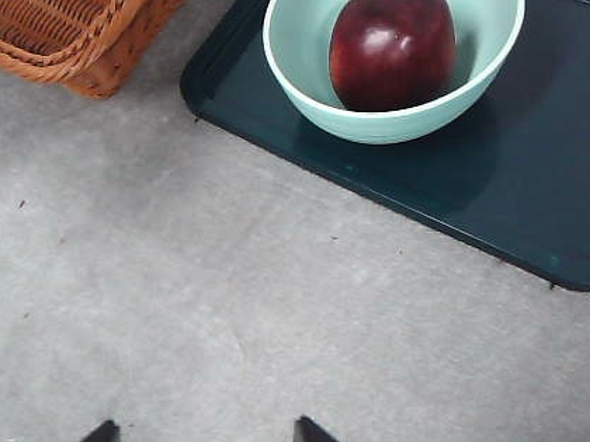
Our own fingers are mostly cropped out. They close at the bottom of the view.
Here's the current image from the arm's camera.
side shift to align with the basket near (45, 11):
left by 11.1 cm
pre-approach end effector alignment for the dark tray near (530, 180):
right by 15.9 cm / up by 0.9 cm
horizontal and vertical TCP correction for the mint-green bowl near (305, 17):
right by 5.4 cm / up by 8.4 cm
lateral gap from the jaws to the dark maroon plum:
right by 8.6 cm
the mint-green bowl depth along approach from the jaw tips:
26.6 cm
